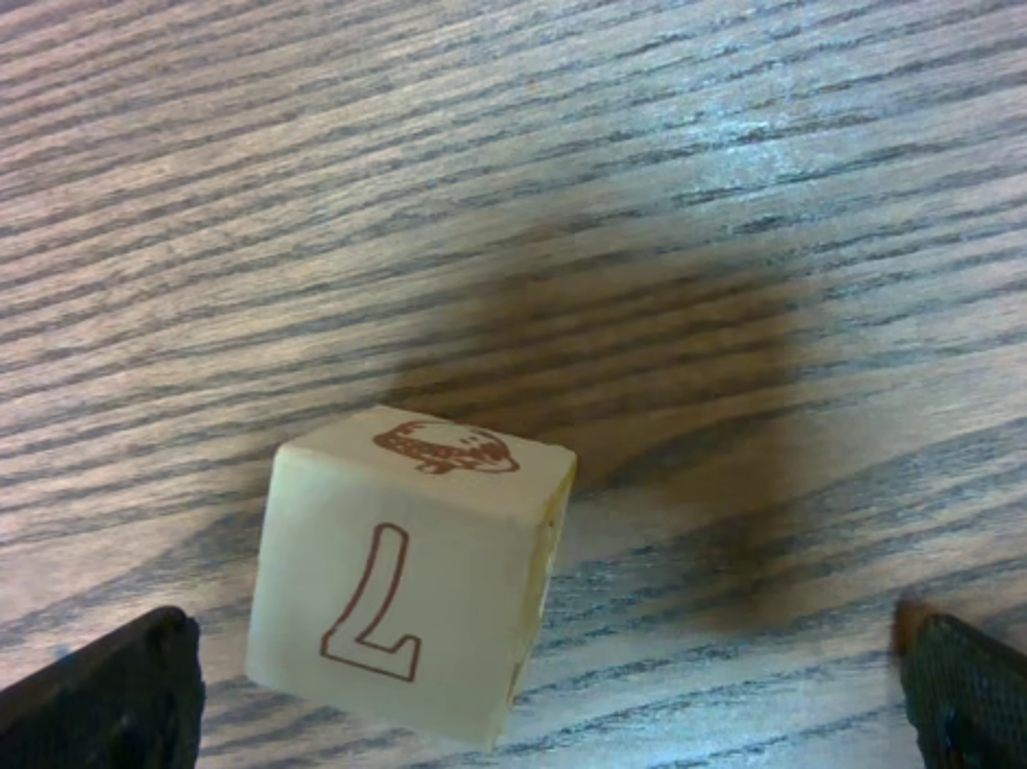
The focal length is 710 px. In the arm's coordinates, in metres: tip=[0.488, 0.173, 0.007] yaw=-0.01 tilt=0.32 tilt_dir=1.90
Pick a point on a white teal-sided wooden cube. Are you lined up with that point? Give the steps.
White teal-sided wooden cube: at (416, 501)
Going straight down, the gripper lands at: (576, 613)
Error right in the picture ≈ -0.014 m
Error up in the picture ≈ 0.026 m
Picture right, in the arm's axes = (cos(yaw), sin(yaw)) = (cos(-0.01), sin(-0.01)) = (1.000, -0.010)
Picture up, in the arm's axes = (-sin(yaw), cos(yaw)) = (0.010, 1.000)
Move = error right * picture right + error up * picture up = -0.014 * (1.000, -0.010) + 0.026 * (0.010, 1.000) = (-0.014, 0.026) m
New position = tip + move = (0.488, 0.173) + (-0.014, 0.026) = (0.474, 0.199) m
Distance to move = sqrt((-0.014)^2 + 0.026^2) = 0.030 m
Lined up (within 0.02 m)? 0.030 >= 0.02, so no
